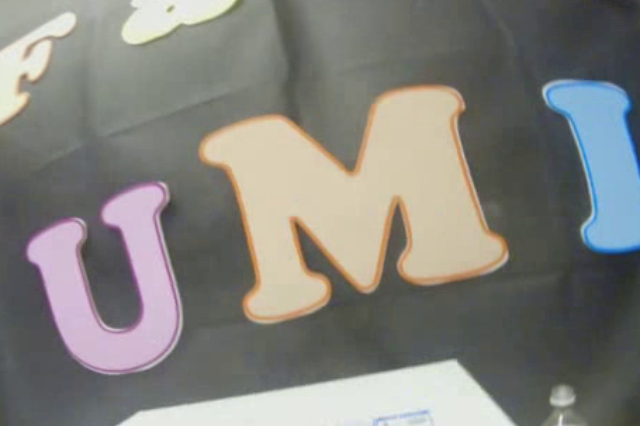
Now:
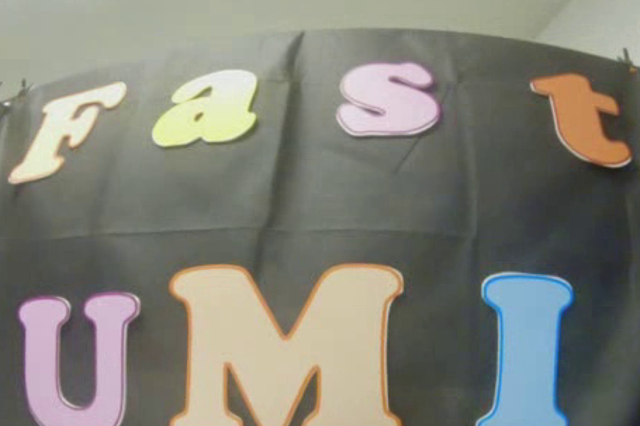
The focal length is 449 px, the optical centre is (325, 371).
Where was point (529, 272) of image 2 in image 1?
[583, 79]
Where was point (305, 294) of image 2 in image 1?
[360, 126]
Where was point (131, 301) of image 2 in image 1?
[157, 189]
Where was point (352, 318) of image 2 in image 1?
[420, 139]
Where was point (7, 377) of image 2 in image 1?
[35, 327]
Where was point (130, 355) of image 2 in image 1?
[171, 248]
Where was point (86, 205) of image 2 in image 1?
[70, 122]
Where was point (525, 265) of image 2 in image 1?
[576, 74]
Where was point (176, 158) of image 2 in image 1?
[159, 48]
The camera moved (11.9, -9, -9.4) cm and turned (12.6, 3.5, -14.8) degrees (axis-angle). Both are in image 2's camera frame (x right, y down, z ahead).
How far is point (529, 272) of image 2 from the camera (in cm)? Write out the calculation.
Same point in image 1: (583, 79)
Lens distortion: too large to triangulate
Estimated depth ≈ 64.9 cm
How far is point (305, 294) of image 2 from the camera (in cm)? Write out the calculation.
Same point in image 1: (360, 126)
Lens distortion: too large to triangulate
Estimated depth ≈ 68.0 cm
